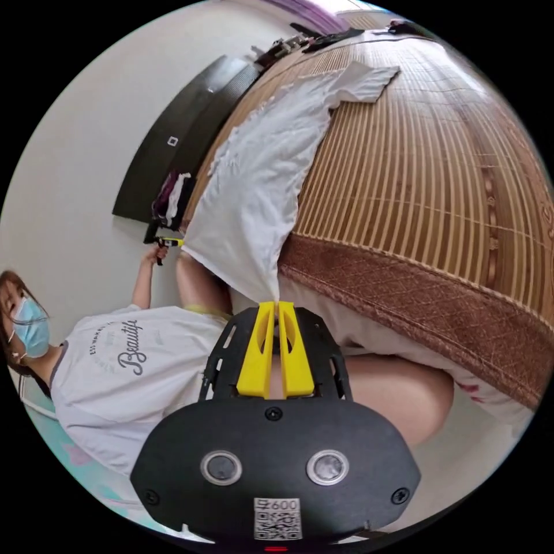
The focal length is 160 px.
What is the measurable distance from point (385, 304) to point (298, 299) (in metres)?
0.11

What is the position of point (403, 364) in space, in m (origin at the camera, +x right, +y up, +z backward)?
(0.125, -0.077, -0.117)

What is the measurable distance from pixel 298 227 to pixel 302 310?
150 mm

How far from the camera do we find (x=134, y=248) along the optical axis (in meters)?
1.04

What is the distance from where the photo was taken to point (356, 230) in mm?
150

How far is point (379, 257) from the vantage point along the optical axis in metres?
0.13

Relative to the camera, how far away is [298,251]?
8.29 inches

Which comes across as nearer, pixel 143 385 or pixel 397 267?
pixel 397 267

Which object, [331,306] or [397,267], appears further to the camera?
[331,306]

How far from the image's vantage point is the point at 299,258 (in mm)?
207

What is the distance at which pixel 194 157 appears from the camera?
1.01m

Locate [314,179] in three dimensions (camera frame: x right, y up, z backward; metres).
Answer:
(0.059, 0.152, -0.205)

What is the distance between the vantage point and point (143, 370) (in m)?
0.24

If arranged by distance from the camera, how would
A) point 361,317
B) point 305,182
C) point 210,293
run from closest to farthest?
point 361,317, point 305,182, point 210,293

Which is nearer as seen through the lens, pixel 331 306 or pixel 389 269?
pixel 389 269

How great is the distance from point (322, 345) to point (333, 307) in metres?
0.10

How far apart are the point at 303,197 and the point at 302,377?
0.749 ft

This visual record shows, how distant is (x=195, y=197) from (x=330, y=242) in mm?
776

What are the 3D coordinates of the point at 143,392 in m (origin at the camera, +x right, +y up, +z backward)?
(-0.262, -0.216, -0.221)

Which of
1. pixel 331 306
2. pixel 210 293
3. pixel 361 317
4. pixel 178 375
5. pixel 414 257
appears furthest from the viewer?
pixel 210 293

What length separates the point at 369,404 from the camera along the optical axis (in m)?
0.11

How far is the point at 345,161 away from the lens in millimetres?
168

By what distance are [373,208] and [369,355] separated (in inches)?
6.41
